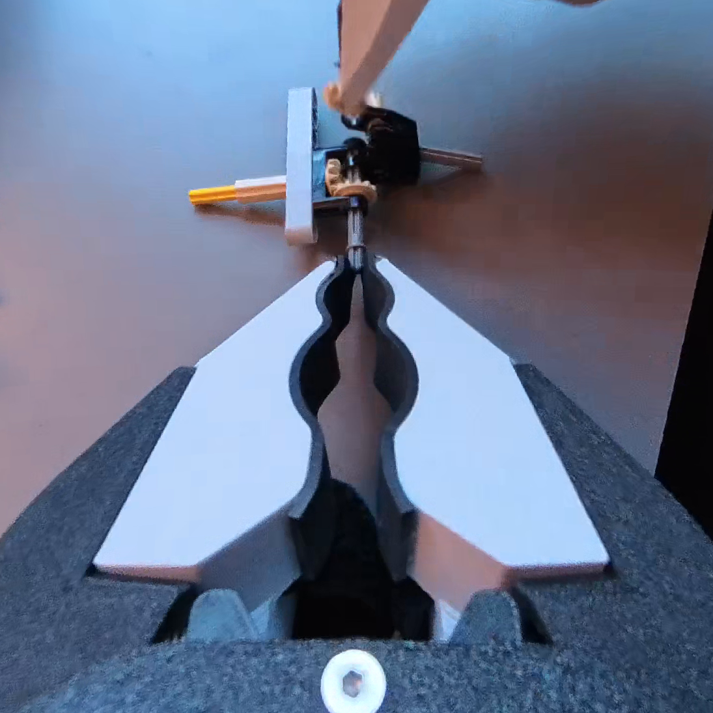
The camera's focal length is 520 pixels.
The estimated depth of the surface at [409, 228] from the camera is 164 mm.
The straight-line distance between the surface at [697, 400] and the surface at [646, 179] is 74 mm.
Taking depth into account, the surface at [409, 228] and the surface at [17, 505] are 134 mm apart.
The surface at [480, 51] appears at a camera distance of 180 mm.
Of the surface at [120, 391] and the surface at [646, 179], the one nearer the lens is the surface at [120, 391].
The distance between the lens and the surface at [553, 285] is 162 mm.
